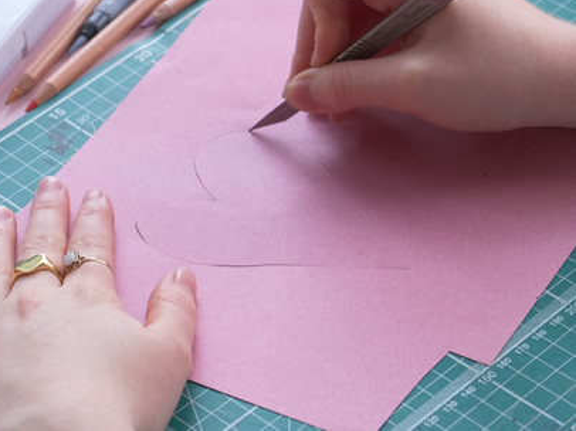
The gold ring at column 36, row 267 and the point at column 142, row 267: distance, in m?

0.044 meters

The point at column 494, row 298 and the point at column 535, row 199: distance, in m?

0.055 meters

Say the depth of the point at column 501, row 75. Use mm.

554 millimeters

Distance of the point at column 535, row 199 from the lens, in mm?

551 millimeters

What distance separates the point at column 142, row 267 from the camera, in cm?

52.6 centimeters

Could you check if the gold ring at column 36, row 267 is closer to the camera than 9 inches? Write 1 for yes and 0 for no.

0

